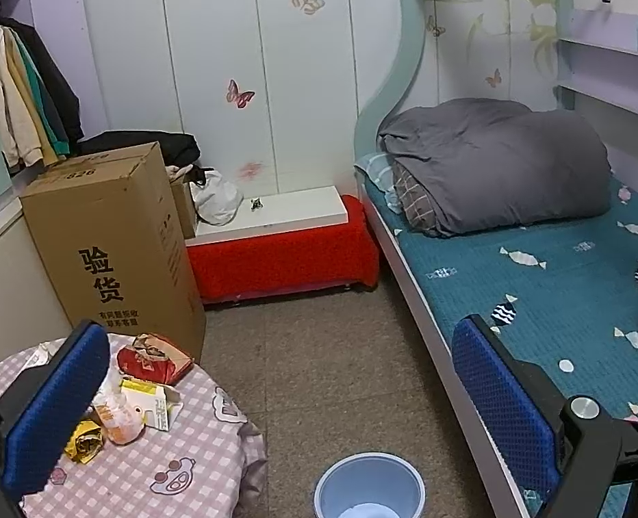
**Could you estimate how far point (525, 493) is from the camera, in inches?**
25

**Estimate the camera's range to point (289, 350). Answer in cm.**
165

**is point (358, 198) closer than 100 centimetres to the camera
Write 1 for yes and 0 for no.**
0

